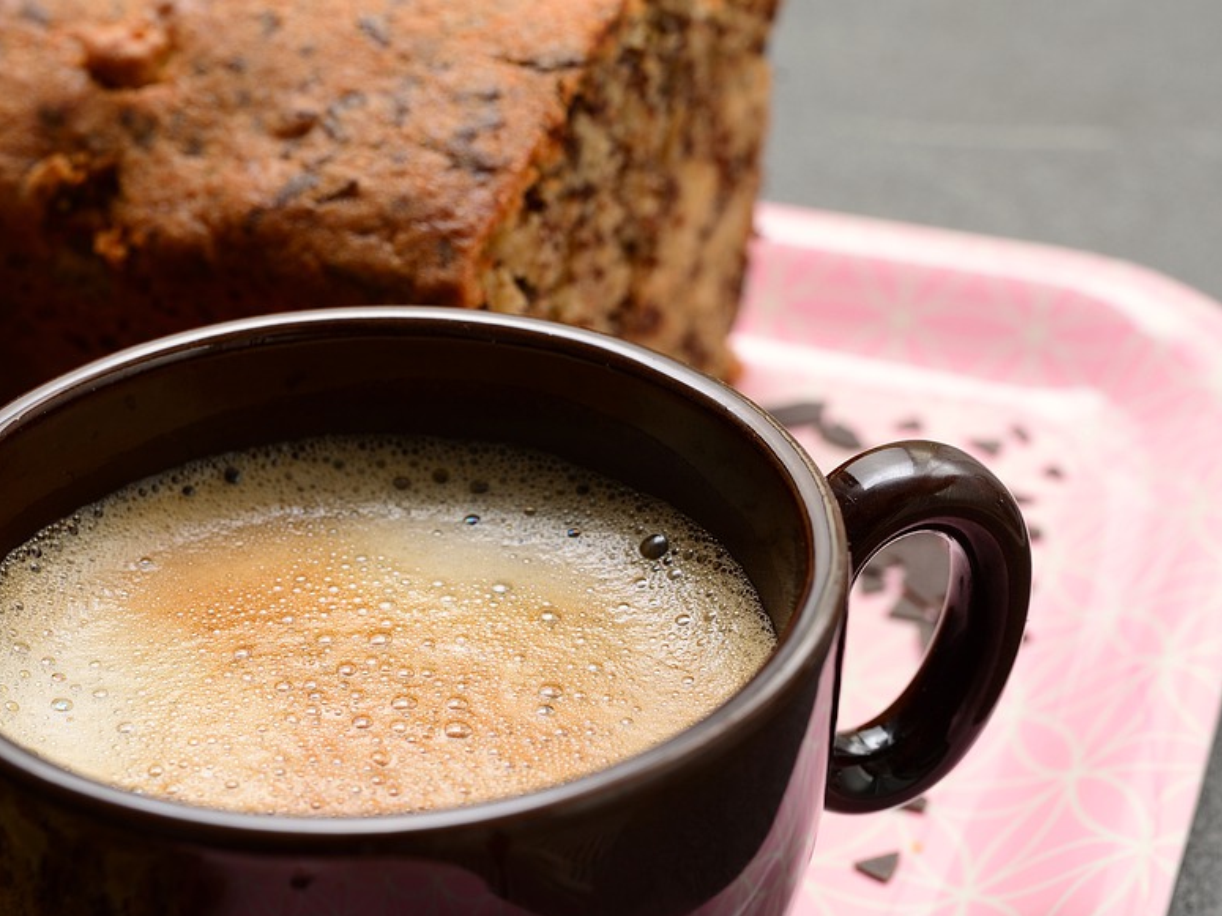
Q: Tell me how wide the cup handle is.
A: 1.5 cm
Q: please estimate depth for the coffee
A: 24.2 cm
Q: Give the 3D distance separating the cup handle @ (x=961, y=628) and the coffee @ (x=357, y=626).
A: 5.2 cm
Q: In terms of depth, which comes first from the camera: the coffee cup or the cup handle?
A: The coffee cup
